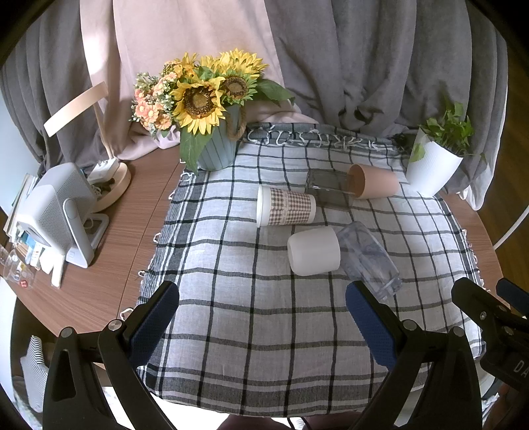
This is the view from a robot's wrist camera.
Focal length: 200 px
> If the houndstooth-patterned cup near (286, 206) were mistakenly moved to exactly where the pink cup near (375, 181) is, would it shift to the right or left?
right
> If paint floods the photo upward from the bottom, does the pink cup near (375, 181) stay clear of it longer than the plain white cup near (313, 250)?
yes
